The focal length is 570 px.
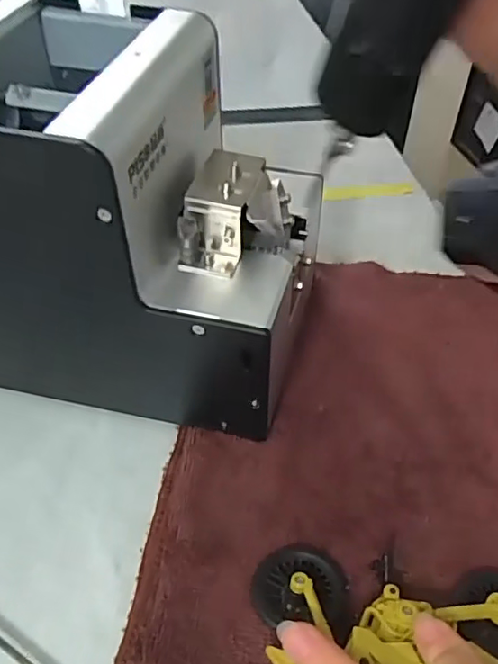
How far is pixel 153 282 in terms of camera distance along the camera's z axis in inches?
9.92

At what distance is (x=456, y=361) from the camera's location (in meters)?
0.317

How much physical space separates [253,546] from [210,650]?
4.9cm

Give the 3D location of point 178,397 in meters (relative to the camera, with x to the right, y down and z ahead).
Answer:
(-0.033, 0.034, 0.277)

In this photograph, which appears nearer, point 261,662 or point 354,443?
point 261,662

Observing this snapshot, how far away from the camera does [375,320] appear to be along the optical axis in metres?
0.339

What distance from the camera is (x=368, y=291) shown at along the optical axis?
36.2cm

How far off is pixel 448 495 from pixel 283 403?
0.311ft

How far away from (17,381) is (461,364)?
0.785 ft

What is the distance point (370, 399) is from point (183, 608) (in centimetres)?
14.6

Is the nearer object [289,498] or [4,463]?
[289,498]

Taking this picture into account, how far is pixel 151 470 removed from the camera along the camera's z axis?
0.278 m

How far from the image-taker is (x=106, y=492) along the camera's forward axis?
272mm

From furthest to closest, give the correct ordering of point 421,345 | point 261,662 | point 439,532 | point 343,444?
point 421,345
point 343,444
point 439,532
point 261,662

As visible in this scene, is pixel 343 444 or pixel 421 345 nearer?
pixel 343 444

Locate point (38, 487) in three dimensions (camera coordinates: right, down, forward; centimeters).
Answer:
(-10.3, 7.8, 27.6)

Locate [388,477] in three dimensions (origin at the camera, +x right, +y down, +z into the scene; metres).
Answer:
(0.069, 0.073, 0.268)

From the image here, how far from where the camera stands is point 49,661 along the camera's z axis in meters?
0.214

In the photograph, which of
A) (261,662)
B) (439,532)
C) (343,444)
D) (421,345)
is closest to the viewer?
(261,662)

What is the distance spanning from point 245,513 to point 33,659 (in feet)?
0.345

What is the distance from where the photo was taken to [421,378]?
30.8cm

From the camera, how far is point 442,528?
24.7 centimetres

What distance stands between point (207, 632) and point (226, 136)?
0.438 metres
